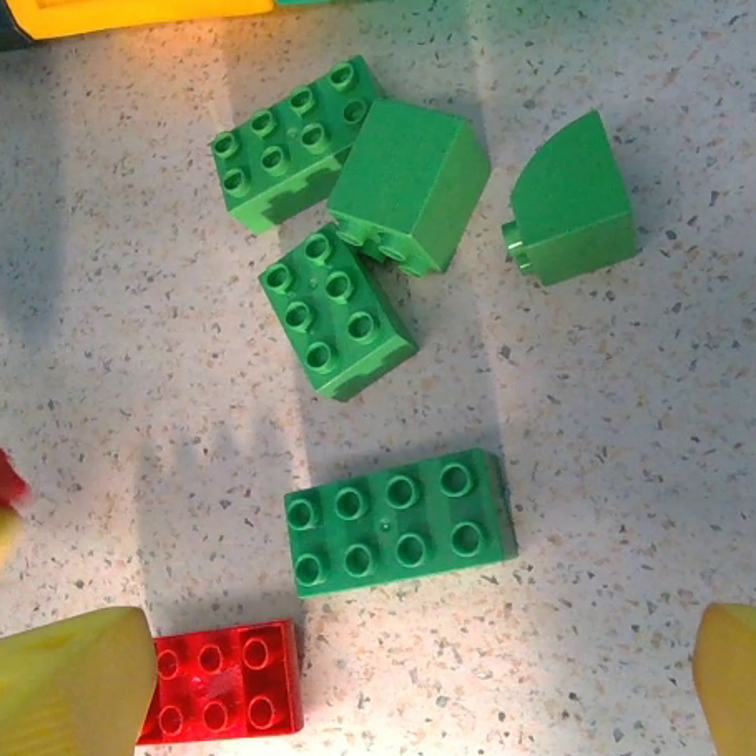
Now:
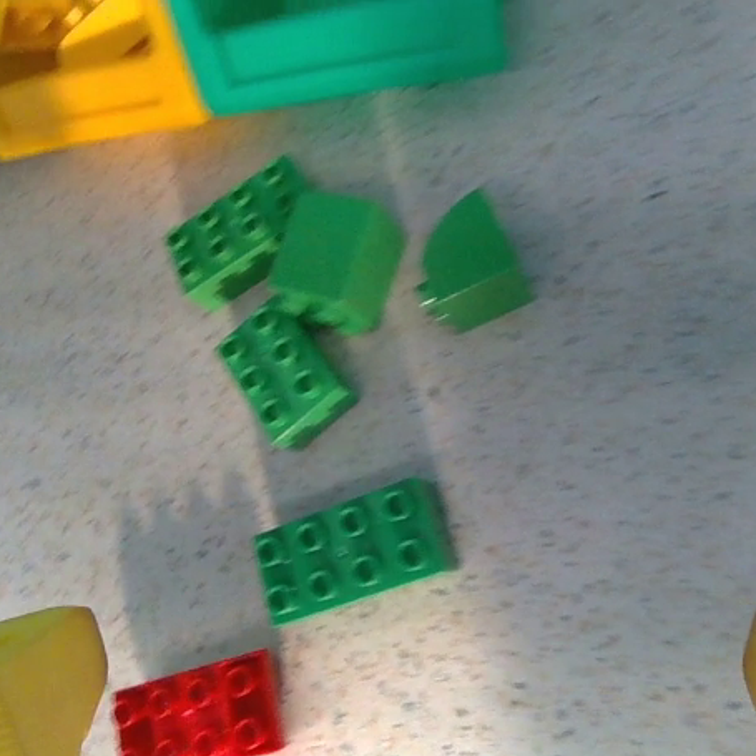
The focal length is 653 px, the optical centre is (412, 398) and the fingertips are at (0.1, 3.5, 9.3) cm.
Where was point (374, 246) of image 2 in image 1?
[454, 174]
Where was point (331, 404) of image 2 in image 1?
[386, 353]
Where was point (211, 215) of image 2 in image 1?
[266, 121]
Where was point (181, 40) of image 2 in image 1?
out of view
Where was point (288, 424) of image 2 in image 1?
[335, 371]
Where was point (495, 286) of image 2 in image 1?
[594, 235]
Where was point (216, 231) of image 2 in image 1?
[271, 141]
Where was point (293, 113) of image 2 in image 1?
[369, 10]
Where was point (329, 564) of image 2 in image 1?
[370, 537]
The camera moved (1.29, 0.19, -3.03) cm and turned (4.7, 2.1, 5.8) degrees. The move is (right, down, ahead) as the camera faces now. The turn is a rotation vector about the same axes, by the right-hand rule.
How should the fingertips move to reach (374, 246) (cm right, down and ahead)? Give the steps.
Same point in image 1: (454, 174)
Lens distortion: small
Without the rotation = (454, 174) rotated by (-4.7, -2.1, -5.8) degrees = (410, 231)
Shift in x = 410 - 374 = 36 px
Pixels from centre = 410 - 412 = -2 px
Depth = (focal length * move right - pixels from centre * move ahead) / shift = (653 * 1.29 - (-2) * (-3.03)) / 36 = (842.37 - 6.06) / 36 = 836.31 / 36 = 23.2 cm
Right of the camera = (x - centre x) * depth / focal length = (374 - 412) * 23.2 / 653 = -1.4 cm
Down from the camera = (y - centre y) * depth / focal length = (246 - 398) * 23.2 / 653 = -5.4 cm
Offset = (right, down, depth) - fingertips = (-1.4, -5.4, 23.2) - (0.1, 3.5, 9.3) = (-1.5, -8.9, 13.9) cm
Is that point where the fingertips would close? no
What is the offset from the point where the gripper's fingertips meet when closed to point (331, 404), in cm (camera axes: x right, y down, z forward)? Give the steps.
Same point in image 1: (386, 353)
Lens distortion: small
Without the rotation = (386, 353) rotated by (-4.7, -2.1, -5.8) degrees = (360, 411)
Shift in x = 360 - 331 = 29 px
Pixels from centre = 360 - 412 = -52 px
Depth = (focal length * move right - pixels from centre * move ahead) / shift = (653 * 1.29 - (-52) * (-3.03)) / 29 = (842.37 - 157.56) / 29 = 684.81 / 29 = 23.6 cm
Right of the camera = (x - centre x) * depth / focal length = (331 - 412) * 23.6 / 653 = -2.9 cm
Down from the camera = (y - centre y) * depth / focal length = (404 - 398) * 23.6 / 653 = 0.2 cm
Offset = (right, down, depth) - fingertips = (-2.9, 0.2, 23.6) - (0.1, 3.5, 9.3) = (-3.0, -3.3, 14.3) cm
Is that point where the fingertips would close? no
